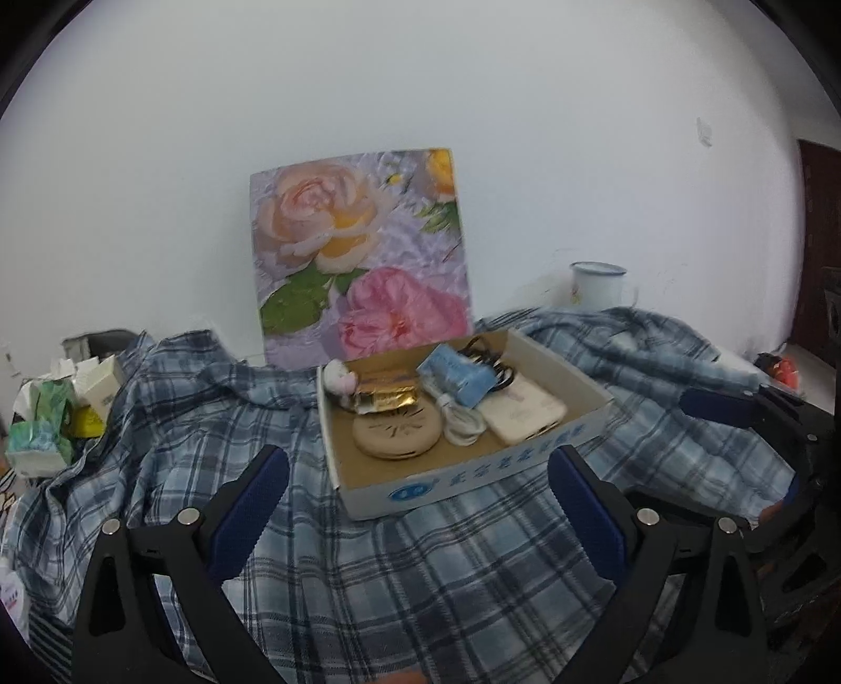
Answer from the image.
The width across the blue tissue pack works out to 3.8 cm.
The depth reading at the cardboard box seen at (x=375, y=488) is 19.3 cm.
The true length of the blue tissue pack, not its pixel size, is 7.0 cm.
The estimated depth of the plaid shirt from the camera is 15.7 cm.
